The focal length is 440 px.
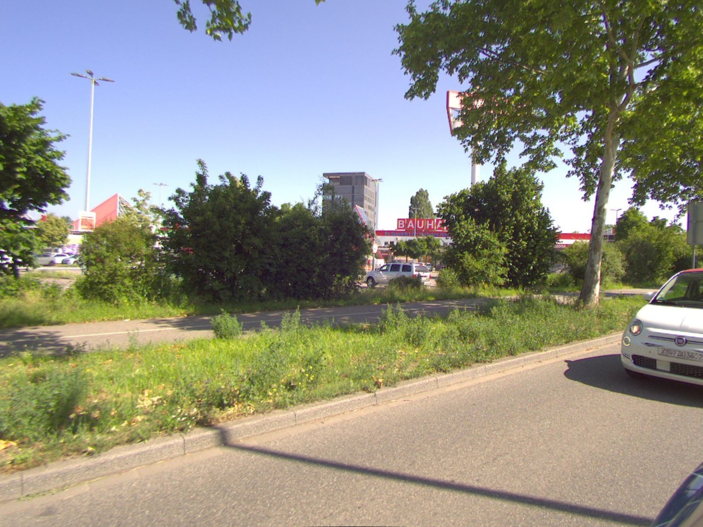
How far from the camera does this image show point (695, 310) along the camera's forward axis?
17.5ft

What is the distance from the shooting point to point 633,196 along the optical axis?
23485 millimetres

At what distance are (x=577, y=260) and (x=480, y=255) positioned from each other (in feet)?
39.2

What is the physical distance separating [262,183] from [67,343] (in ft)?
27.0

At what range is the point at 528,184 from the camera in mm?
22807

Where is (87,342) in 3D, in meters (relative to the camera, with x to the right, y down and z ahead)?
(-4.53, 1.30, 7.54)

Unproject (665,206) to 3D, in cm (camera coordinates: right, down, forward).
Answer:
(1749, -307, 2410)

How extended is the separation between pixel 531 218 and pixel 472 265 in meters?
4.41

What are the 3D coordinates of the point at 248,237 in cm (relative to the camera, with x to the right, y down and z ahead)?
(-308, -75, 1303)

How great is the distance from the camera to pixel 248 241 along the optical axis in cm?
1276

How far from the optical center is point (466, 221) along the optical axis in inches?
833

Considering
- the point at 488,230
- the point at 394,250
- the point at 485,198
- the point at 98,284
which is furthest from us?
the point at 394,250

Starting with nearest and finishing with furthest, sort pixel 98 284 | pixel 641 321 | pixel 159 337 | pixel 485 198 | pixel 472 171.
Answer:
pixel 641 321, pixel 159 337, pixel 98 284, pixel 485 198, pixel 472 171

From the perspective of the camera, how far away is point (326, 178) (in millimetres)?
15764

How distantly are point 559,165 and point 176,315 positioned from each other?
14727mm

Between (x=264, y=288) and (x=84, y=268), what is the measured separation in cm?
494

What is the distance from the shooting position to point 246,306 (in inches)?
492

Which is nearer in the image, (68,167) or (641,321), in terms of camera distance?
(641,321)

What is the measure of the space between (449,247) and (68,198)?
639 inches

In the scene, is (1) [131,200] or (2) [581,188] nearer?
(2) [581,188]

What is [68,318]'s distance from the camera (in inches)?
386

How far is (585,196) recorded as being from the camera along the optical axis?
1572 centimetres

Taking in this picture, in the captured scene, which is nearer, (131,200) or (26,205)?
(26,205)
